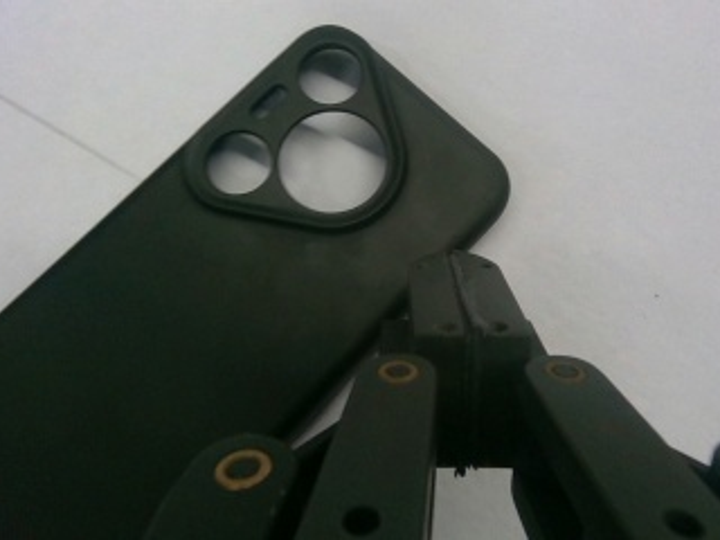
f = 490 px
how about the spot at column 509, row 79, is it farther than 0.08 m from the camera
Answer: Yes.
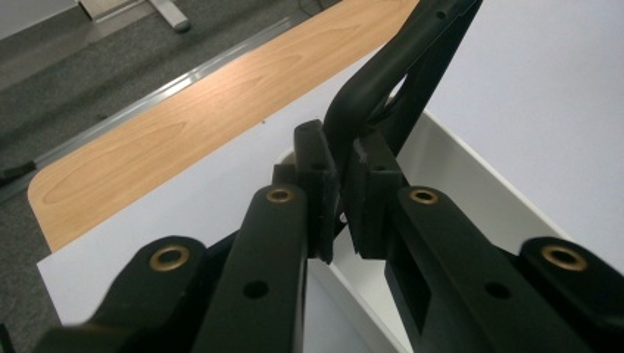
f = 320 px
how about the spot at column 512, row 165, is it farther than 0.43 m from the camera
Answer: No.
